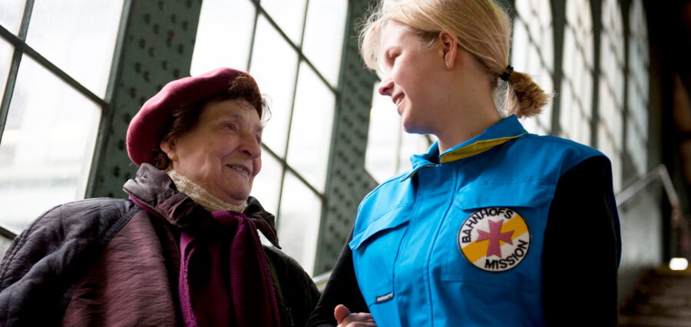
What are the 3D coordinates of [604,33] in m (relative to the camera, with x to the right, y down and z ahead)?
(3.48, -1.74, 10.48)

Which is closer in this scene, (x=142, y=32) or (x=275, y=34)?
(x=142, y=32)

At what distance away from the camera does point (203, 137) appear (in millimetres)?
2117

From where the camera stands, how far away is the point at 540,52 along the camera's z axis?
24.9ft

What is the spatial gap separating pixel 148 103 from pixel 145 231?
1.53ft

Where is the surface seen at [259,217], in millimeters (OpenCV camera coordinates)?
(-231, 143, 2086)

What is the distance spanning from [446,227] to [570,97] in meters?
7.62

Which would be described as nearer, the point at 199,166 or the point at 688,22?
the point at 199,166

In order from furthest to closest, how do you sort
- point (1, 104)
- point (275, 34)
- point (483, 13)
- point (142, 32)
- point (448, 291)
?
point (275, 34) → point (142, 32) → point (1, 104) → point (483, 13) → point (448, 291)

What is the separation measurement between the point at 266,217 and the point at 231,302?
1.17 ft

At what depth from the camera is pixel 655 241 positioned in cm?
1220

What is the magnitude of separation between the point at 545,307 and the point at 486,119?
43 cm

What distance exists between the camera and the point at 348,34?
4215 mm

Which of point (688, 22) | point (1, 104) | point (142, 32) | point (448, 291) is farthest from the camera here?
point (688, 22)

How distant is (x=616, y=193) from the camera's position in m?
9.95

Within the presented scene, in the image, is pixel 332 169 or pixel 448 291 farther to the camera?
pixel 332 169

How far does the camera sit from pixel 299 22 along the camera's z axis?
12.4ft

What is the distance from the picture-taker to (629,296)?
26.3 feet

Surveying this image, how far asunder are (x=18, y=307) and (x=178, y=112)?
2.42 ft

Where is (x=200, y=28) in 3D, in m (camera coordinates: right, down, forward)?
(-0.55, -0.51, 2.96)

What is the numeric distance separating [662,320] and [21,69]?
244 inches

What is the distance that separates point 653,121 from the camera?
14.0m

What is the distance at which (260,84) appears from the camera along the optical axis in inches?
132
